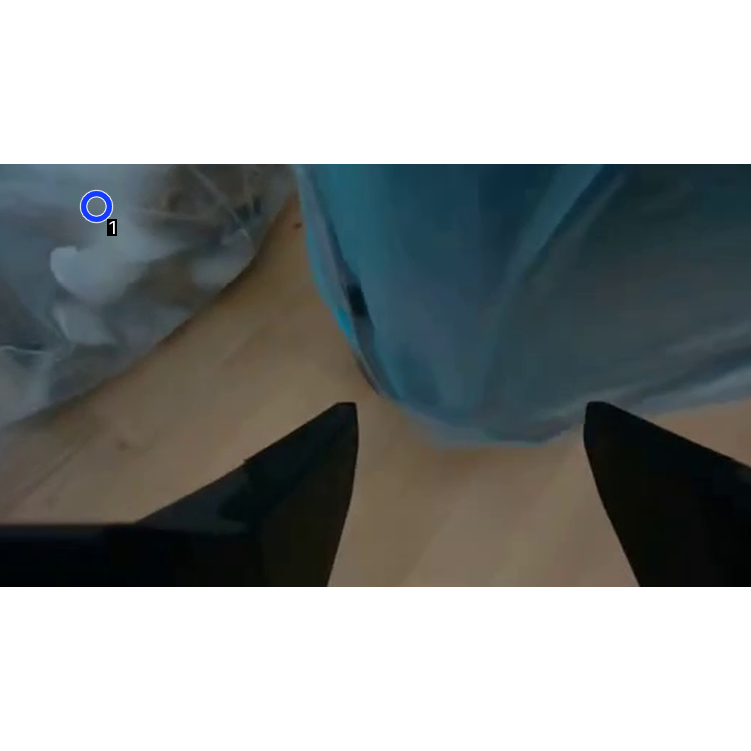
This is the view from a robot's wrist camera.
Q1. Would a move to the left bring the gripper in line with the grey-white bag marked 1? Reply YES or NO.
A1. YES.

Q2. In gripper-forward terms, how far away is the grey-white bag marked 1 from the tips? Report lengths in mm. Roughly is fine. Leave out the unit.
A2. 164

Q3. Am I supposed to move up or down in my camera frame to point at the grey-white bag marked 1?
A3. up

